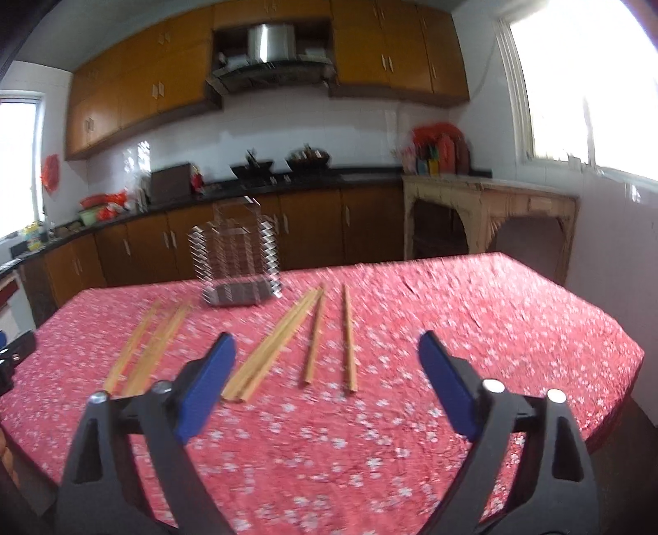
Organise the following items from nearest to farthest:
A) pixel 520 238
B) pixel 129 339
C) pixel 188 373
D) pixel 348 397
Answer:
pixel 188 373
pixel 348 397
pixel 129 339
pixel 520 238

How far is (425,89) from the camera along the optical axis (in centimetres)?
148.0

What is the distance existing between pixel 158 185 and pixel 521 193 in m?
2.49

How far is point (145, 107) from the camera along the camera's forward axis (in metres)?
1.24

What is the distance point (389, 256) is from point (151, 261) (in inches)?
66.35

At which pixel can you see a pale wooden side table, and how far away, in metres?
(490, 214), 0.795 metres

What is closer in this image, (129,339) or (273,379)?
(273,379)

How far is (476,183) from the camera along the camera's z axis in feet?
2.50

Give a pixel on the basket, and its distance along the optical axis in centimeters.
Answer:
[239, 259], 41.4 centimeters

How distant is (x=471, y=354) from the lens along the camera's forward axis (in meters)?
0.27

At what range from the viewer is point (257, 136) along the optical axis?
1814 mm

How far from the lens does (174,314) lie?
1.278 ft

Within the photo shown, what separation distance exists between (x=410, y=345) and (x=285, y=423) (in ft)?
0.59

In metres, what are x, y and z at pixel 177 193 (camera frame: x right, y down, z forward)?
(-1.267, -0.630, 1.795)

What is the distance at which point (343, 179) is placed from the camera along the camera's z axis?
1.63m

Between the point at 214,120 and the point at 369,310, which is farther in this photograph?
the point at 214,120

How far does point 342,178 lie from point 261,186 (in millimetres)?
542

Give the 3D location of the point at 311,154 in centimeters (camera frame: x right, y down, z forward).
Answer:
(-11.5, -76.9, 158.0)

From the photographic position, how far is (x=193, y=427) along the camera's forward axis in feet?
0.20
